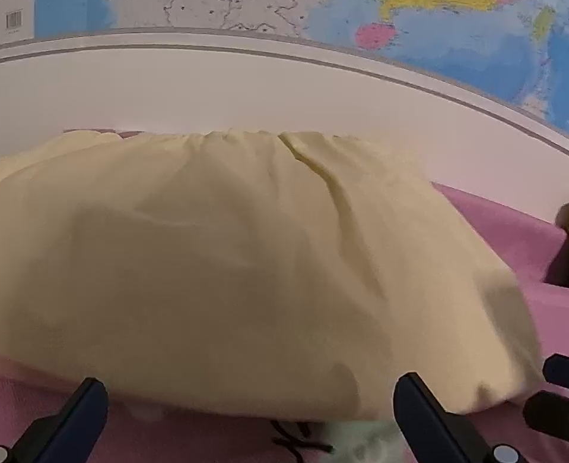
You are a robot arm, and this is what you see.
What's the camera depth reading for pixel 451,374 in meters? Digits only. 0.152
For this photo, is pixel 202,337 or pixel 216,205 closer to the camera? pixel 202,337
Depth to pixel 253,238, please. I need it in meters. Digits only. 0.167
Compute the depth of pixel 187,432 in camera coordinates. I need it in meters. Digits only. 0.148
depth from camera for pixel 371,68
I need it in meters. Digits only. 0.315
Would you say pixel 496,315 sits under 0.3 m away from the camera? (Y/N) Y
